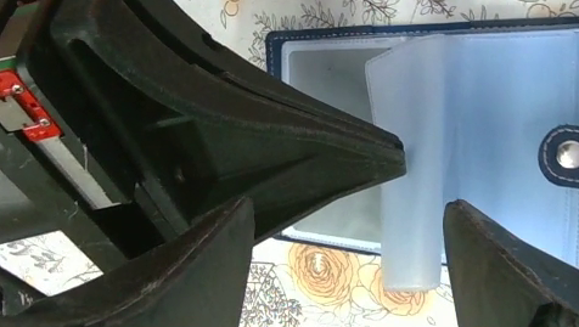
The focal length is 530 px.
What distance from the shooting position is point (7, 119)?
12.5 centimetres

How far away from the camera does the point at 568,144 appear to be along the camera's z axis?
0.555 ft

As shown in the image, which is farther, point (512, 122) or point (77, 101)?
point (512, 122)

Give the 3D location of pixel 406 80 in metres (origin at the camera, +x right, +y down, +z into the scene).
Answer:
(0.047, -0.033, 0.205)

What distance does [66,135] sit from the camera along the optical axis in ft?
0.429

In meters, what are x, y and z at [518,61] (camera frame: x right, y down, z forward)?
(0.088, -0.039, 0.192)

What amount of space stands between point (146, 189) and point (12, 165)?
36mm

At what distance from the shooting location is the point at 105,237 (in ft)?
0.515

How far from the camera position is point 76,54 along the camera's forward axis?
0.418ft

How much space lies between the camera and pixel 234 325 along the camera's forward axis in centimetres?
12.7

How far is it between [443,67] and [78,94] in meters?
0.134

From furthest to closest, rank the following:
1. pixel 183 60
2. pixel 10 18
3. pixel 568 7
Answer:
pixel 568 7 → pixel 183 60 → pixel 10 18

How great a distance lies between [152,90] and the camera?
0.450 feet

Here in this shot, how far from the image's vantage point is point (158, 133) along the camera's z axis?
0.160 m

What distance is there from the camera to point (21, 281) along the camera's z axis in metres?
0.413

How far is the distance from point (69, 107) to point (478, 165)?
148mm

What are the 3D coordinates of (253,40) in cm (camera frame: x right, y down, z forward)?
(-1.7, -6.2, 26.9)

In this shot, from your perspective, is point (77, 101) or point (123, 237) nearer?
point (77, 101)

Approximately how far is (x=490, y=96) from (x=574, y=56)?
3.4 centimetres

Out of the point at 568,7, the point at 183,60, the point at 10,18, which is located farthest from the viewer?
the point at 568,7

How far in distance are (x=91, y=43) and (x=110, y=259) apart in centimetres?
6.9

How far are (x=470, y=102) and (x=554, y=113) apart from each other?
32 millimetres

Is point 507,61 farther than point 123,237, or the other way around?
point 507,61
